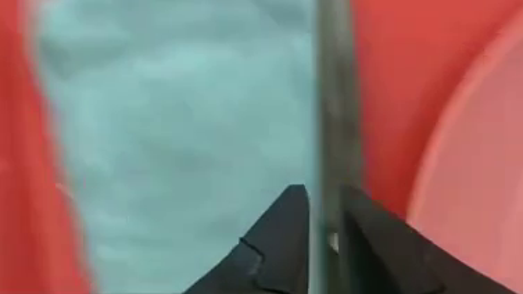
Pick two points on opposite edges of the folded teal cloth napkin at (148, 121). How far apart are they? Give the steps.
Physical size ≈ 12.1 cm
Edges: (54, 139), (317, 91)
Size in pixels = sqrt((317 - 54)^2 + (139 - 91)^2) = 267 px
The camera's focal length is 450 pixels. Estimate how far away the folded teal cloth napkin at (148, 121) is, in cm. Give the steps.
Distance from the camera = focal length * physical size / size in pixels = 450 * 12.1 / 267 = 20.4 cm
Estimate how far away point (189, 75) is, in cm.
19.1
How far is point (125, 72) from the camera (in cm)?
19.5
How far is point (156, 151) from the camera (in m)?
0.196
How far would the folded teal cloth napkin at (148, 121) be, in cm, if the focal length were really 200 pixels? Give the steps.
Distance from the camera = focal length * physical size / size in pixels = 200 * 12.1 / 267 = 9.1 cm
